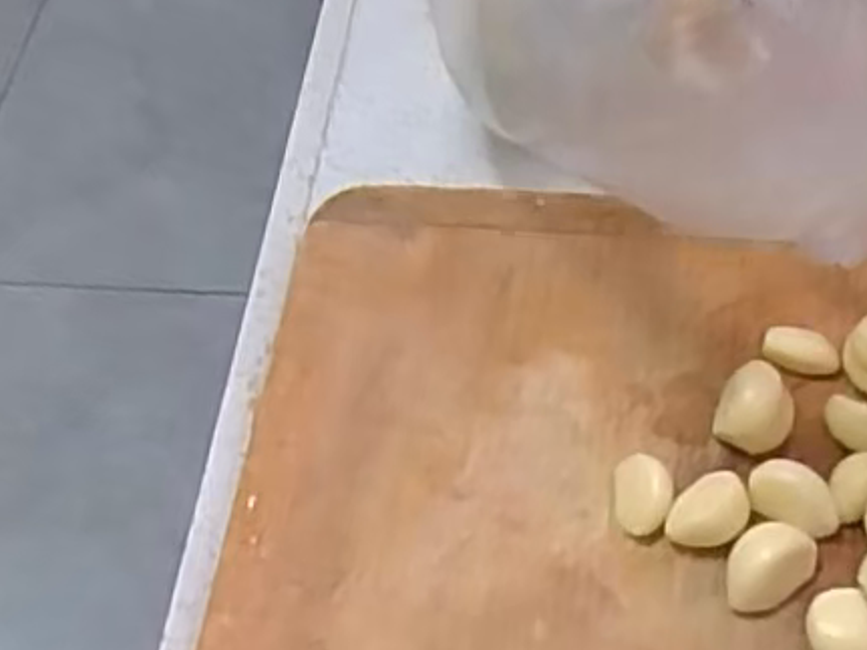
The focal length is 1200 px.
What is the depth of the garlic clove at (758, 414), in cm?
38.6
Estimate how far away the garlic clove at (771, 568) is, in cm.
36.0
